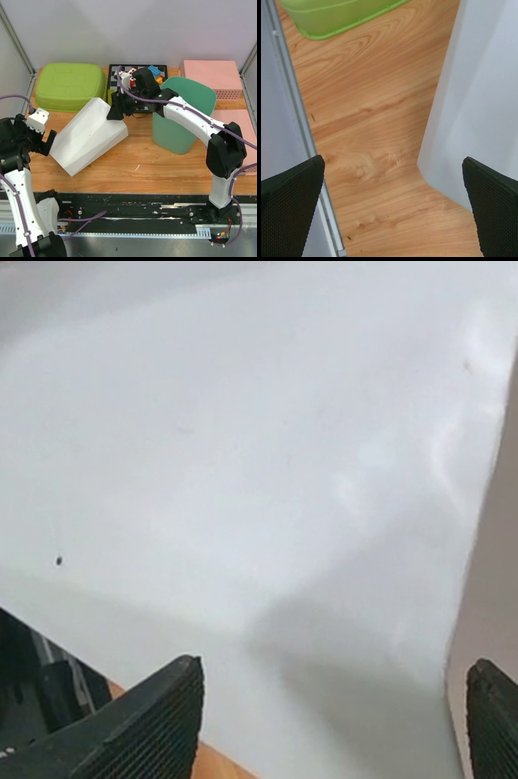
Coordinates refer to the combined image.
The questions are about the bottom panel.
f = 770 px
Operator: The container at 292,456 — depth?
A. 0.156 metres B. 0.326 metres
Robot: A
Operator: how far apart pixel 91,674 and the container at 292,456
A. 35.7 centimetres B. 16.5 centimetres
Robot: A
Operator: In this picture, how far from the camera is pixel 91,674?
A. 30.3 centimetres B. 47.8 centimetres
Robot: B
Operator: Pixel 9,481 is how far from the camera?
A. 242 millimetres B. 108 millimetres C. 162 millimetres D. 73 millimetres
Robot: A
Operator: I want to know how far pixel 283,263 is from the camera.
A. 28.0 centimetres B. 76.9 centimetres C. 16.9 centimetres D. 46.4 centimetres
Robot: C
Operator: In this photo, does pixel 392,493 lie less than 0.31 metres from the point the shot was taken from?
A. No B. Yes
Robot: B
